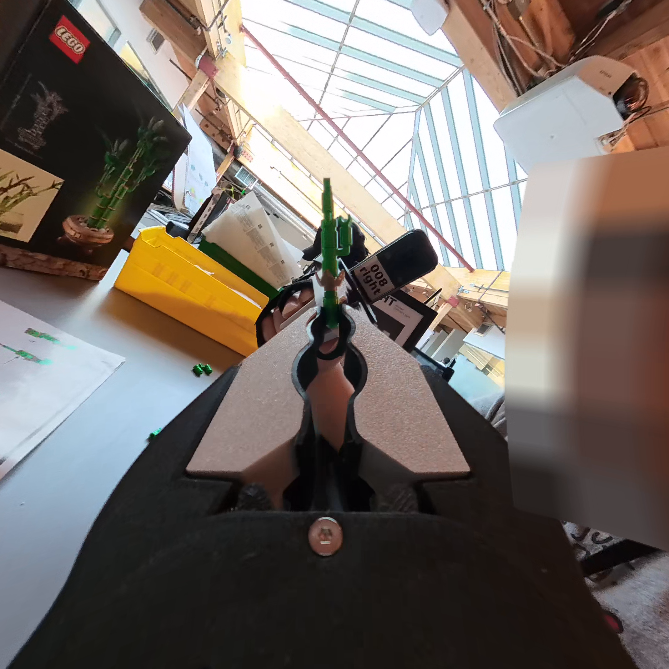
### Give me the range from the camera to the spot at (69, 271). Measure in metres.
0.39 m

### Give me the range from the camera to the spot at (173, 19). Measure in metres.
4.89 m

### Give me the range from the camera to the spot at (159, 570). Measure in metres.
0.05 m

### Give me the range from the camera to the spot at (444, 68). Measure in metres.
4.30 m

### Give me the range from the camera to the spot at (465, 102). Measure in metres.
4.51 m

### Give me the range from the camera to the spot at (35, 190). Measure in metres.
0.31 m

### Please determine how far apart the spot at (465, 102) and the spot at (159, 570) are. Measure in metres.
6.13 m

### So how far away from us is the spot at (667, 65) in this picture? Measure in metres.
1.89 m

